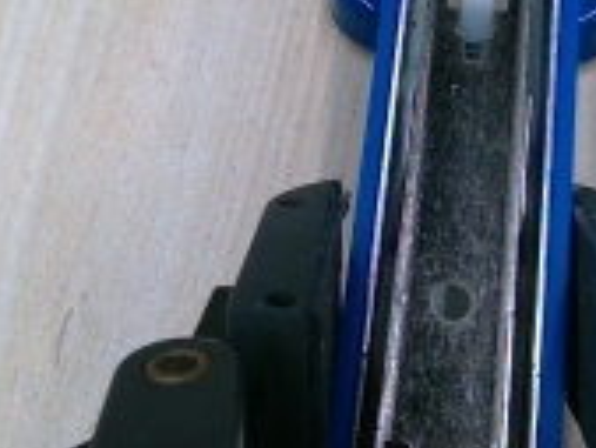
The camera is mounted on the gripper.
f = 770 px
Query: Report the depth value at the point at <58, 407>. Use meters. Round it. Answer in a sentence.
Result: In camera coordinates, the point at <58, 407> has a depth of 0.12 metres.
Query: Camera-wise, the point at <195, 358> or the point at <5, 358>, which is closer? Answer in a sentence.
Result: In this photo, of the point at <195, 358> and the point at <5, 358>, the one closer to the camera is the point at <195, 358>.
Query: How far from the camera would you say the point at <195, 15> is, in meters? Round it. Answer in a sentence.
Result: The point at <195, 15> lies at roughly 0.14 metres from the camera.
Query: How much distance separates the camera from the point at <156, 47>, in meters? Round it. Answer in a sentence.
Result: The camera sees the point at <156, 47> at a depth of 0.14 metres.
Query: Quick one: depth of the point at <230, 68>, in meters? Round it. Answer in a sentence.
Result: Judging by eye, the point at <230, 68> is 0.14 metres from the camera.
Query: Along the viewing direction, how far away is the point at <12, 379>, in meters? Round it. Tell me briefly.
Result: The depth of the point at <12, 379> is 0.13 metres.
